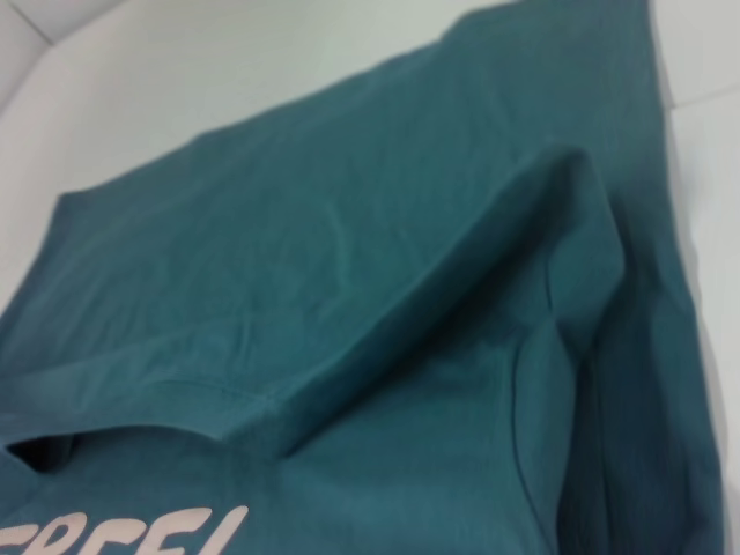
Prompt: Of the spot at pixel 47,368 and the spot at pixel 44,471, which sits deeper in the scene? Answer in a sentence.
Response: That's the spot at pixel 47,368.

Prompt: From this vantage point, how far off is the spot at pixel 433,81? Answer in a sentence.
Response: The depth is 0.449 m.

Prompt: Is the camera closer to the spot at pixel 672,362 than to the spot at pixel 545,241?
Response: yes

